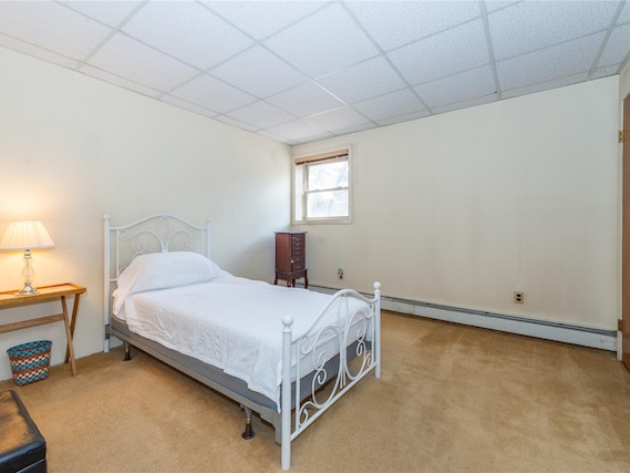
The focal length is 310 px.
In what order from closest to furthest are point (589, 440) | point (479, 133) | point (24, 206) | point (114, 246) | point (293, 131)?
point (589, 440), point (24, 206), point (114, 246), point (479, 133), point (293, 131)

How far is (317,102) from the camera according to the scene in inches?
128

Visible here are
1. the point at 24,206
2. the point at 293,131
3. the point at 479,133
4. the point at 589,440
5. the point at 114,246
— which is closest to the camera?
the point at 589,440

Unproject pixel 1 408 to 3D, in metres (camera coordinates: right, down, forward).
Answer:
(-1.37, 0.75, 1.31)

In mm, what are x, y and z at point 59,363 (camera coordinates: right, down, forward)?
(-2151, 1069, 2521)

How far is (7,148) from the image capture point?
2.25m

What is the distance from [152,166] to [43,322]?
166 cm

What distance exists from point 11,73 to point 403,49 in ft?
9.70

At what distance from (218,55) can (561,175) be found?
3290mm

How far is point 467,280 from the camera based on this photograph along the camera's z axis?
354 centimetres

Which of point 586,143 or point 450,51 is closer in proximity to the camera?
point 450,51

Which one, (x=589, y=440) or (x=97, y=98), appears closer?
(x=589, y=440)

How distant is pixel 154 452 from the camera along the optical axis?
1569 millimetres

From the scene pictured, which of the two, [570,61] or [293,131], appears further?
[293,131]

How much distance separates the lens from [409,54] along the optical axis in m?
2.39

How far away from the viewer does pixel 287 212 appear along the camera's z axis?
4.90 metres

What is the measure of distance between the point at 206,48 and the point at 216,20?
332mm

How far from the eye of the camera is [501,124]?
10.8 feet

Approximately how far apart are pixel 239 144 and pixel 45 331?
2.83 m

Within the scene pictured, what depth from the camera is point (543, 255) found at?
3119 millimetres

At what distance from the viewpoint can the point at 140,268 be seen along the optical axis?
2657mm

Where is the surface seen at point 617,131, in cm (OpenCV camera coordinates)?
(266, -93, 276)

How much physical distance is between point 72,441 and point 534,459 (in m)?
2.43
